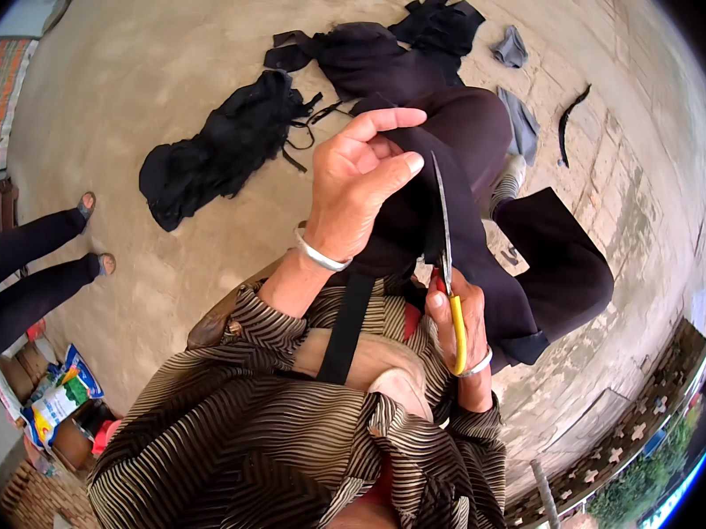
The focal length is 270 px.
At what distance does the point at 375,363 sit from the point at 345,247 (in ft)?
0.516

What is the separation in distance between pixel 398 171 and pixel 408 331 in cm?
20.3

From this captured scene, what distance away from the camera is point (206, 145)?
2.024 feet

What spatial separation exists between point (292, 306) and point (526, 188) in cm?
77.5

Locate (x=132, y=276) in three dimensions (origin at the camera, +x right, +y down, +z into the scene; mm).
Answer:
(-901, 49, 842)

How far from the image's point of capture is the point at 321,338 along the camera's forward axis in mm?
319

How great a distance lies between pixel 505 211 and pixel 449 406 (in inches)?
18.71

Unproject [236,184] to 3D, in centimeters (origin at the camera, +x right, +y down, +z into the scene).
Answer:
(-32.0, -22.4, 67.8)

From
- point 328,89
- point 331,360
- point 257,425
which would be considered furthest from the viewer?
point 328,89

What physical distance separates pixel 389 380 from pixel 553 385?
1.269 m

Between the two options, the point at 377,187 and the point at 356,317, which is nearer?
the point at 377,187

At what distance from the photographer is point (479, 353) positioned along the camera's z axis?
25.8 cm

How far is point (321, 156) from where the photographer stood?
0.603 ft

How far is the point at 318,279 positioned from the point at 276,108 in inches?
23.35

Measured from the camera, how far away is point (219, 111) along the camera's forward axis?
607 millimetres

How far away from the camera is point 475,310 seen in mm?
253

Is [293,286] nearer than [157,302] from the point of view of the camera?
Yes

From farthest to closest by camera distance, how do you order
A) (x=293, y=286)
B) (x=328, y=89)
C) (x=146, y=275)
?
(x=146, y=275) > (x=328, y=89) > (x=293, y=286)

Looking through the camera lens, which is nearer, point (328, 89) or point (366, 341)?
point (366, 341)

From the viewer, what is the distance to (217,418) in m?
0.161

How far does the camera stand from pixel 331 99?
630mm

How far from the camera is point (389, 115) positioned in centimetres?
18.0

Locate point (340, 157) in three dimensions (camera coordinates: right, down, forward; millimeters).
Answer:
(-8, -75, 181)
